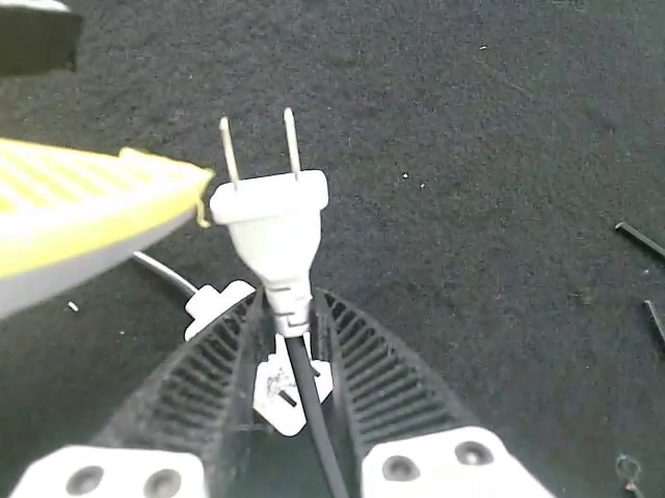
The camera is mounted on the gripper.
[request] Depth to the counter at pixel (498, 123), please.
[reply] roughly 8.8 in
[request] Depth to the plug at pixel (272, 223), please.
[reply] roughly 4.0 in
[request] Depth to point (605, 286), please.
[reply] roughly 8.2 in
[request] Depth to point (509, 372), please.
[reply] roughly 7.3 in
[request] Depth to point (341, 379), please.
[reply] roughly 3.7 in
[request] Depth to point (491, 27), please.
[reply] roughly 9.5 in
